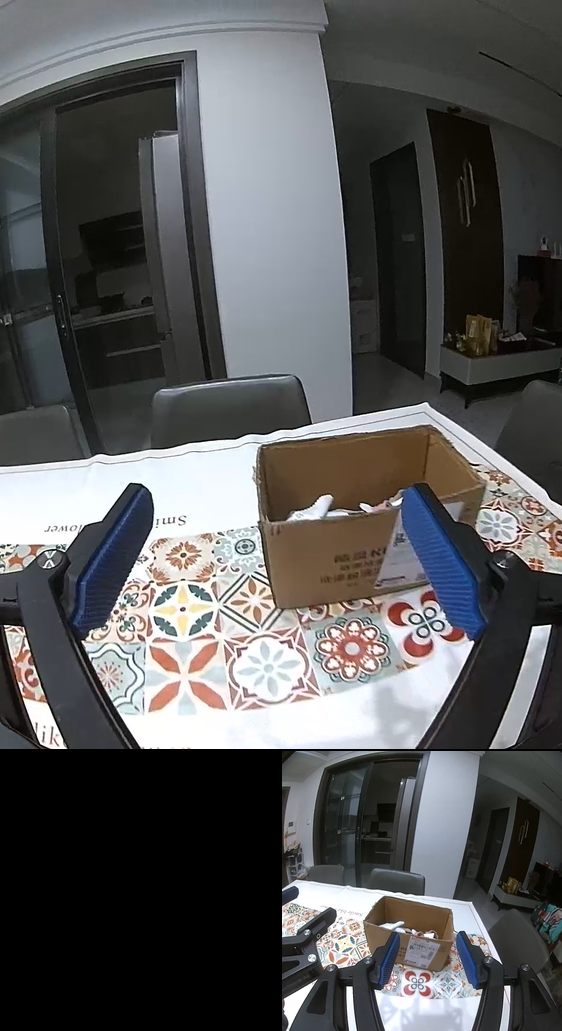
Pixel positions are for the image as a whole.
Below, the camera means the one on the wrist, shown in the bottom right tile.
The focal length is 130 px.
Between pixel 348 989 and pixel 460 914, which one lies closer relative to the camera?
pixel 348 989

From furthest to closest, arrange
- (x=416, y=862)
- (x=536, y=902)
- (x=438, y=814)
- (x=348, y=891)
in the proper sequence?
(x=536, y=902) → (x=416, y=862) → (x=438, y=814) → (x=348, y=891)

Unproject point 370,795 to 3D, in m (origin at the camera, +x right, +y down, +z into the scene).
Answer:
(-1.421, -2.622, 2.764)

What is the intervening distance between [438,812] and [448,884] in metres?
0.872

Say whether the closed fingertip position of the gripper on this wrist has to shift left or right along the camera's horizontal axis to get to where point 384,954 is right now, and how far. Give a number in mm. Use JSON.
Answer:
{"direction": "left", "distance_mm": 33}

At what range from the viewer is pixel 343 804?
1289mm

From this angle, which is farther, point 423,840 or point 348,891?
point 423,840

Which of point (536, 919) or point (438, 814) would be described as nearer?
point (536, 919)

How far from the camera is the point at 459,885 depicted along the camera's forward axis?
304.6 centimetres

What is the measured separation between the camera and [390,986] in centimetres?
28.9

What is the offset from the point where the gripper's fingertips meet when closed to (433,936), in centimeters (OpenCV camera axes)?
(2.9, 10.0, 27.6)

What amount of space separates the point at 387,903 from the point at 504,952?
1.734 ft

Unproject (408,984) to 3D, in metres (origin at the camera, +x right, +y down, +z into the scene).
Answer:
(-0.040, 0.262, 0.306)

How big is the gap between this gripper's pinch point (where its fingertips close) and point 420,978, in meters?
0.292

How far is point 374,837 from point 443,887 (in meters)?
2.685

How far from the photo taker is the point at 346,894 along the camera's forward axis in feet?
2.258

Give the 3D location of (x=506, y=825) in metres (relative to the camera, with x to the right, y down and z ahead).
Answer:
(1.732, -1.428, 2.133)

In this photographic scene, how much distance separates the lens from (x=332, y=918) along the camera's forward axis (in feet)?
0.361

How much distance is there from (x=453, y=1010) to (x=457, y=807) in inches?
63.38

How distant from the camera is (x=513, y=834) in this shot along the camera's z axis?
6.184 feet

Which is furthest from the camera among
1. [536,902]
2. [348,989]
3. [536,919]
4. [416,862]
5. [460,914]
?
[536,902]

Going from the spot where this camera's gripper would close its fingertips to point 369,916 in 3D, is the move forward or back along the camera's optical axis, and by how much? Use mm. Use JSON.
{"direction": "forward", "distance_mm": 217}

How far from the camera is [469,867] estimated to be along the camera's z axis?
3.440 metres

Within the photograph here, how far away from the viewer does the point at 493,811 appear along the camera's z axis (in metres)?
2.570

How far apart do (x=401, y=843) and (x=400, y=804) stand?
539 mm

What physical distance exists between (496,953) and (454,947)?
17.8 cm

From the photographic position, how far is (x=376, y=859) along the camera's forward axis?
3.416 metres
